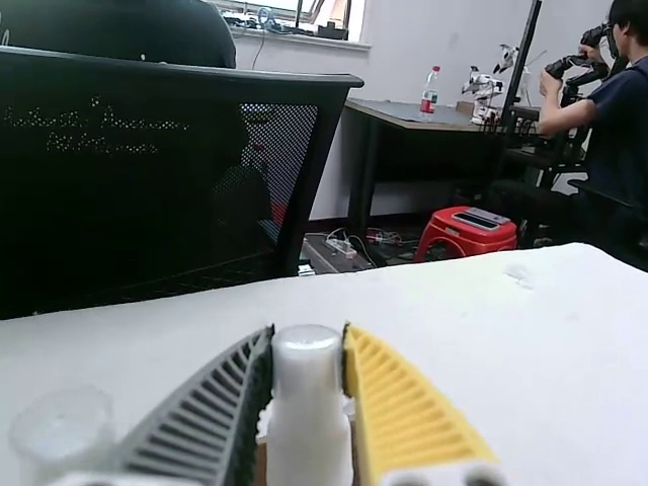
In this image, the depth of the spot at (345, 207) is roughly 2.525 m.
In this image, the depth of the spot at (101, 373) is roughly 0.336 m.
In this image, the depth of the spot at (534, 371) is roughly 0.380 m.
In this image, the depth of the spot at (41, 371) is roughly 0.332 m.
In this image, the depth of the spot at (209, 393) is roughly 0.098 m.
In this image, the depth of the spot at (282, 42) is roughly 2.058 m.
